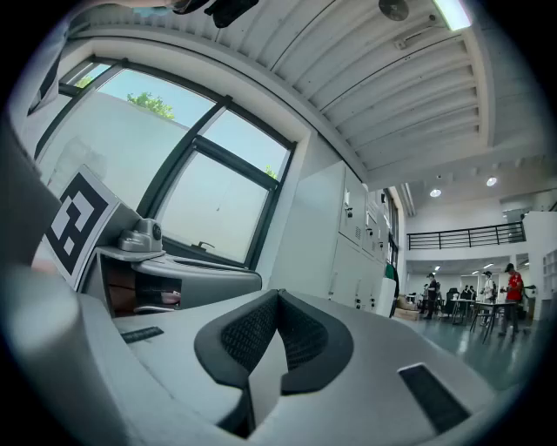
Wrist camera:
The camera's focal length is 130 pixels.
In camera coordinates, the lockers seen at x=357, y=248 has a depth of 26.9 inches.
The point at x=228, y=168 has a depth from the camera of 40.8 inches.
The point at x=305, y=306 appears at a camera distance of 3.2 inches.
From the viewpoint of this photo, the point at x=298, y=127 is 49.0 inches away.
